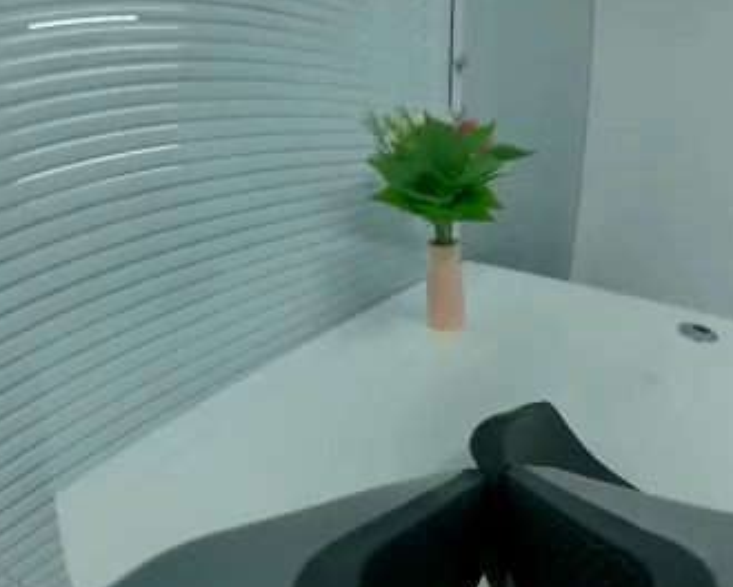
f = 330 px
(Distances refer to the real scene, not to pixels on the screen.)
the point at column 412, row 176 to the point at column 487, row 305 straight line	28.5 centimetres
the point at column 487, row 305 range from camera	55.0 centimetres
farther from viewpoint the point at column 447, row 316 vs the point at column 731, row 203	the point at column 731, row 203
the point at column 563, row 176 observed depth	116.3 centimetres
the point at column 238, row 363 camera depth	48.8 centimetres
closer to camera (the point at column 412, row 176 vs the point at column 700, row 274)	the point at column 412, row 176
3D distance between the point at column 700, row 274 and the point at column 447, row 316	172.5 centimetres
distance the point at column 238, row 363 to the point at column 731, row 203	200.6 centimetres
